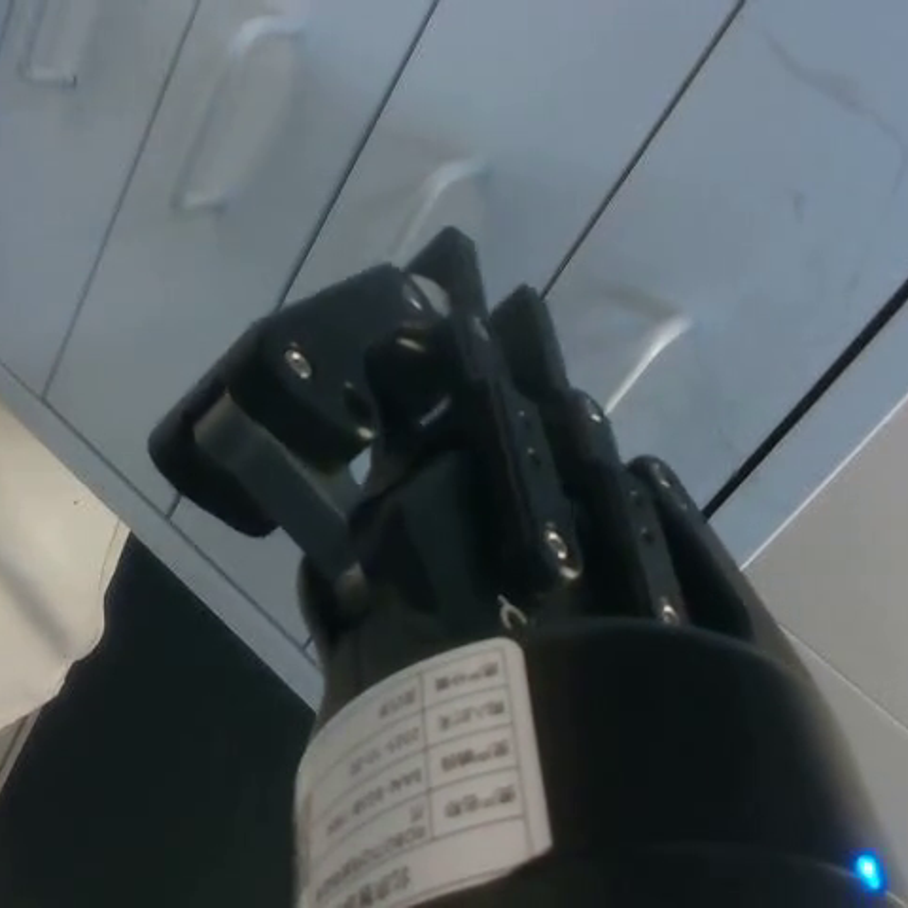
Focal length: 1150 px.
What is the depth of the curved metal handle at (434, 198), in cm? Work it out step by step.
Actual span ~ 3.5 cm
Edge pixels: (393, 247), (468, 159)
Span in the image = sqrt((468 - 393)**2 + (247 - 159)**2) = 116 px
Depth = focal length * actual span / span in the image = 1150 * 3.5 / 116 = 34.7 cm
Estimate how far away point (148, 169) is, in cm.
41.3
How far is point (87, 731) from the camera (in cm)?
117.1
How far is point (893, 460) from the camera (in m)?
1.14
